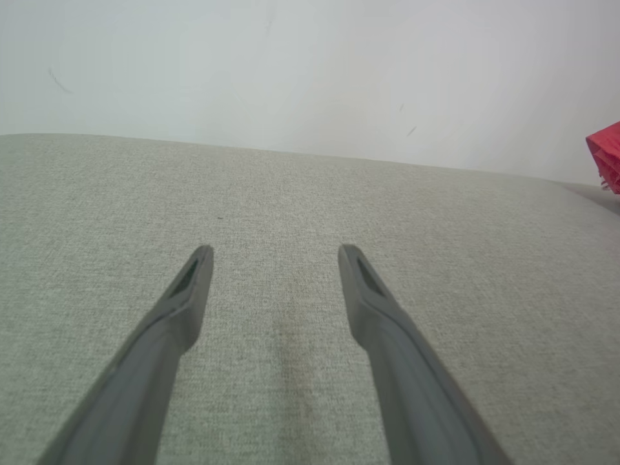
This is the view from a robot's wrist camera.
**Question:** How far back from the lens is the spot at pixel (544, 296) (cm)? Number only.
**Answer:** 20.6

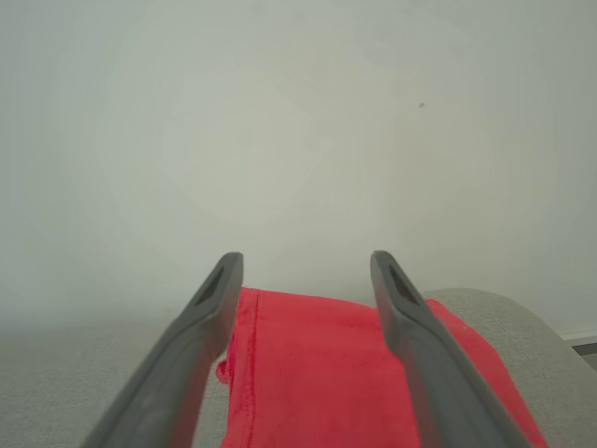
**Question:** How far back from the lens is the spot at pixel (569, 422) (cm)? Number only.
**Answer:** 20.1

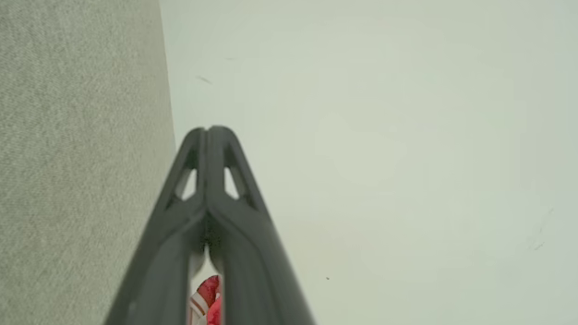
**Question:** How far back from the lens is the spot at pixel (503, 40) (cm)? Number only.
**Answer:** 46.3

